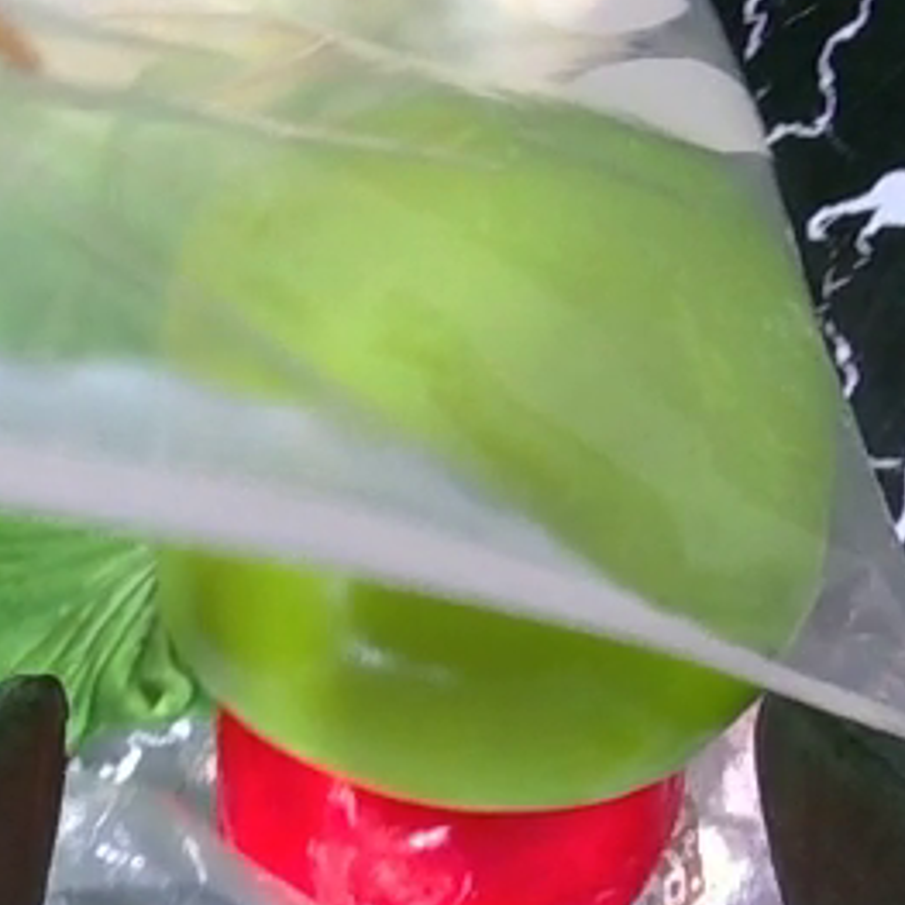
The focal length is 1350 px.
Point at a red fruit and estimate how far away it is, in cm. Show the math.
Position in the image: (473, 899)
Edge pixels: (229, 839), (635, 897)
Size in the image = √((635 − 229)² + (897 − 839)²) = 410 px
True size ≈ 6.1 cm
Depth = focal length × true size / size in the image = 1350 × 6.1 / 410 = 20.1 cm
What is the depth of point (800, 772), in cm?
13.4
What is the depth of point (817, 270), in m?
0.241
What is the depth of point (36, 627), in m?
0.203
